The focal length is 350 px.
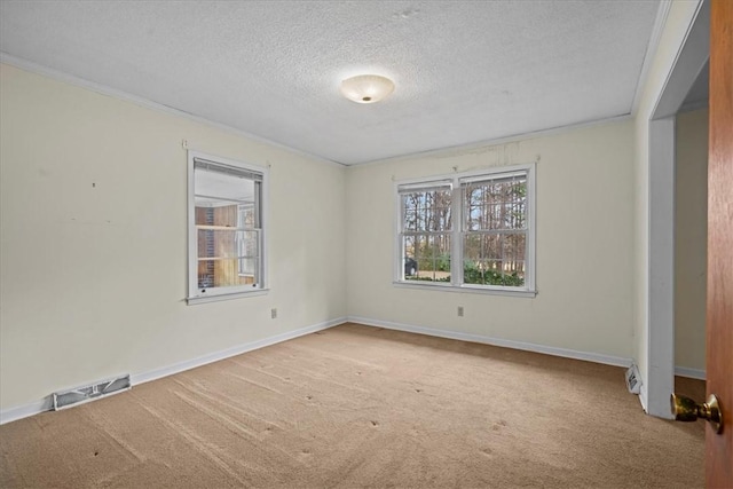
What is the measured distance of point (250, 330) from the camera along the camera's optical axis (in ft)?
13.7

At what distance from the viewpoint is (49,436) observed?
2.28m

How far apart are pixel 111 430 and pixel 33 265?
4.40 feet

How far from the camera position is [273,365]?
11.8ft

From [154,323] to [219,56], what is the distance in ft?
7.95

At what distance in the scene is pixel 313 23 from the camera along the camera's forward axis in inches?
82.7

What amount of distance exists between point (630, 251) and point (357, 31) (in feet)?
11.1

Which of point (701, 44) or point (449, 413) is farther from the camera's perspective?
point (449, 413)

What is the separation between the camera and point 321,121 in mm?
3746

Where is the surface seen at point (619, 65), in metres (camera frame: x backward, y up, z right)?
(-2.60, 1.34, 1.89)

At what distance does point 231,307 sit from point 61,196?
1.87 m

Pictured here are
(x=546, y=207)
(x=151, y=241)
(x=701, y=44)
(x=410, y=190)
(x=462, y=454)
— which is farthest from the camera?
(x=410, y=190)

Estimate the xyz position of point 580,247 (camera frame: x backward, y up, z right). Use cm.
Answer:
(-384, -4, 235)

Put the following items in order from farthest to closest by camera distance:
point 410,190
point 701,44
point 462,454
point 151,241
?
point 410,190 > point 151,241 > point 462,454 > point 701,44

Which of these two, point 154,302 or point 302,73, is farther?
point 154,302

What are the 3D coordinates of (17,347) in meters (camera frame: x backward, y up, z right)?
(-2.50, -0.74, -2.50)

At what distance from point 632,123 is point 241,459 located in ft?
14.7

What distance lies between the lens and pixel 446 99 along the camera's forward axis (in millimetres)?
3170

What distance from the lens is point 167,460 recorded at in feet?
6.70

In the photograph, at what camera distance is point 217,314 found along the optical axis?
3816mm

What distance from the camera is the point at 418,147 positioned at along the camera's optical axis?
4.69 metres

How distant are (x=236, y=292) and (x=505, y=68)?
3461 millimetres

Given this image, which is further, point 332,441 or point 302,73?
point 302,73
